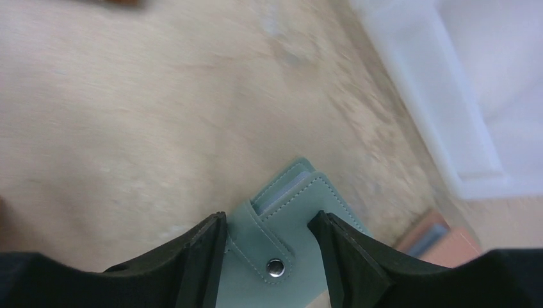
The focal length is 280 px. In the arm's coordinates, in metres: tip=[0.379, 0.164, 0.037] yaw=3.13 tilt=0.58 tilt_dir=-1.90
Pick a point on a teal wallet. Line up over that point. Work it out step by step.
Teal wallet: at (291, 247)
Where the gripper would land: (272, 225)
Gap right in the picture ≈ 0.009 m
Gap up in the picture ≈ -0.012 m
Picture right, in the arm's axes = (cos(yaw), sin(yaw)) = (cos(3.13), sin(3.13)) = (-1.000, 0.012)
Picture up, in the arm's axes = (-sin(yaw), cos(yaw)) = (-0.012, -1.000)
Move = gap right × picture right + gap up × picture up = 0.009 × (-1.000, 0.012) + (-0.012) × (-0.012, -1.000) = (-0.009, 0.012) m
Goal = tip + move = (0.379, 0.164) + (-0.009, 0.012) = (0.370, 0.176) m
Distance to move = √((-0.009)² + 0.012²) = 0.015 m
Lined up already (within 0.02 m)? 0.015 < 0.02, so yes
